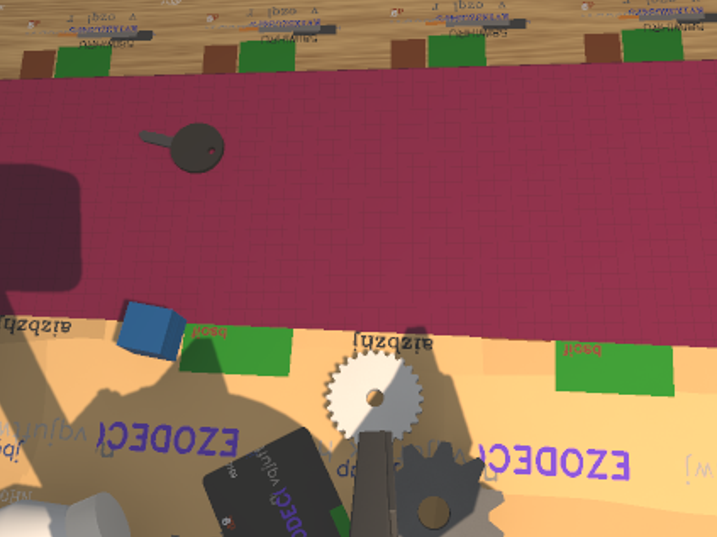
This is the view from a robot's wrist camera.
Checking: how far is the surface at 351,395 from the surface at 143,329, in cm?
10.0 centimeters.
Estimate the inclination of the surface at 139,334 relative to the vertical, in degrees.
90°.
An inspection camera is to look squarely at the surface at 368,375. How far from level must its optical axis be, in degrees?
90°.
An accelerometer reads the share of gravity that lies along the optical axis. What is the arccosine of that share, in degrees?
18°.
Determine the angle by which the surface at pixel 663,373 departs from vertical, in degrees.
90°.
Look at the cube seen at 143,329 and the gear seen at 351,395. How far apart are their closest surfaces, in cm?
7.6 centimeters.
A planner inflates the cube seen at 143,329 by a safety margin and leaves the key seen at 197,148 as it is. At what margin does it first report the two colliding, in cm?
7.6 centimeters.
